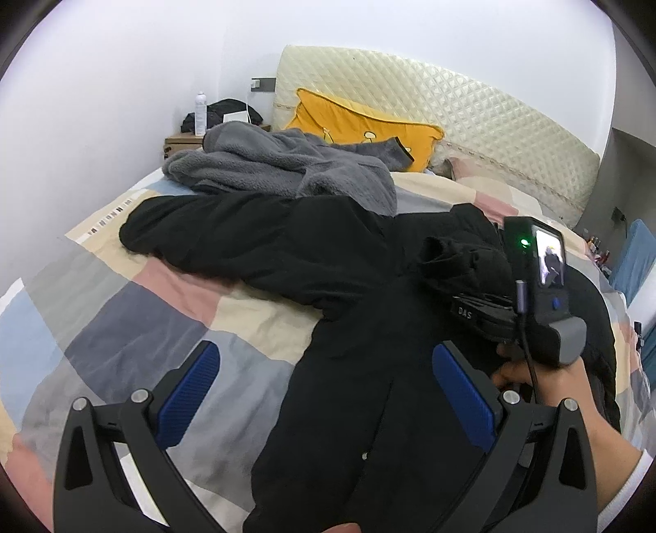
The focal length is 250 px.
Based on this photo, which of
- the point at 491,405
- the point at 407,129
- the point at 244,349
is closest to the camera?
the point at 491,405

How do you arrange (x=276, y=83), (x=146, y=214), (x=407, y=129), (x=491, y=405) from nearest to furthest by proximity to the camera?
1. (x=491, y=405)
2. (x=146, y=214)
3. (x=407, y=129)
4. (x=276, y=83)

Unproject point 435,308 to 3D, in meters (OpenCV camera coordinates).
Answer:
(0.129, 0.046, 0.277)

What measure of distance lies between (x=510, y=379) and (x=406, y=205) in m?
0.482

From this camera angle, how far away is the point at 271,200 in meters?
0.365

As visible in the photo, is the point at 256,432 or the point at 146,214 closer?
the point at 256,432

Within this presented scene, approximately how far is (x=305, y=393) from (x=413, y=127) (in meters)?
0.980

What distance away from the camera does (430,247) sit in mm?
300

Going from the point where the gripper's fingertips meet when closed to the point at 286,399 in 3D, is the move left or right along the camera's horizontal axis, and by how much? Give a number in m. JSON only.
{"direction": "left", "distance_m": 0.031}

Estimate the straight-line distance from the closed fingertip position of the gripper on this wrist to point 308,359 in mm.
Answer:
116

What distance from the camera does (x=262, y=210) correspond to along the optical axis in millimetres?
350

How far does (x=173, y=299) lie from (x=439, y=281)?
33.4 cm

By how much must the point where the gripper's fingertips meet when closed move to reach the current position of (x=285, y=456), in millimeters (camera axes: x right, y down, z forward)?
(-28, 93, 5)

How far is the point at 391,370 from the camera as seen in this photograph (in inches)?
8.59

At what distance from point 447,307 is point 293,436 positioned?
22.2cm

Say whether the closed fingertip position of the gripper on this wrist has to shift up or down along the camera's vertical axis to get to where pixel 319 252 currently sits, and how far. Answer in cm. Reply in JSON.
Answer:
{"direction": "up", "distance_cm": 5.6}

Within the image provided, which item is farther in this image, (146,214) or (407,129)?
(407,129)

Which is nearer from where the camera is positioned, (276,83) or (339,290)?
(339,290)

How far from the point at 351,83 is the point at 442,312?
1.054 m

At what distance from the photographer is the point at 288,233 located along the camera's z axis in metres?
0.335

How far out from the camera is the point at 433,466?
0.130 meters

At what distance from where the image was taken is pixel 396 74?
80.8 cm

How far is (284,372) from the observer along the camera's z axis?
234mm

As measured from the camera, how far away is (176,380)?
0.243 ft

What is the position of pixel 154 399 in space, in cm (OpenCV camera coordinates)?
(-5.8, 4.4, 6.2)

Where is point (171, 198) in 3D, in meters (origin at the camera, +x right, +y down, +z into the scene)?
(-0.287, -0.131, 0.389)

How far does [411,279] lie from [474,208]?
0.271 metres
